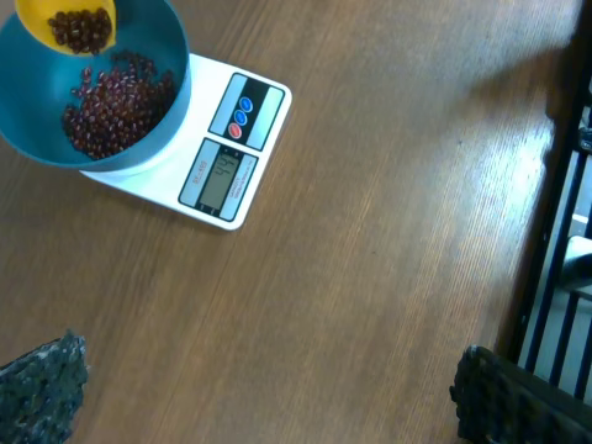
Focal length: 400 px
### So if I just push forward from here, do I pass within 5 centimetres of the white scale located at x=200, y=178? Write 1 for yes and 0 for no.
0

### Fingertips: closer than 81 centimetres to the bowl located at x=33, y=74? Write 1 for yes and 0 for no.
1

### How far ahead of the fingertips, along the gripper's axis, is the white scale? I need it in cm. Roughly is fine. Don't use digits.
Twenty-eight centimetres

